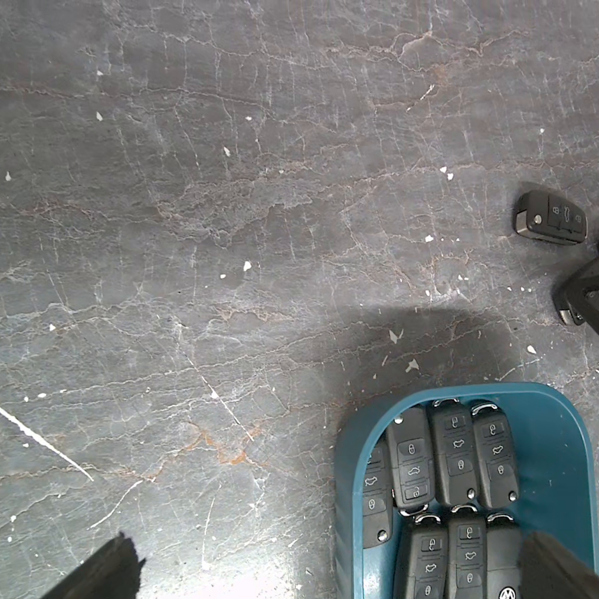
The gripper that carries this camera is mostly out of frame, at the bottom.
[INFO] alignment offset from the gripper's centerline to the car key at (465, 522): right: 9.5 cm, then down: 14.1 cm
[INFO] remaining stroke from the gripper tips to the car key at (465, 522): 12.9 cm
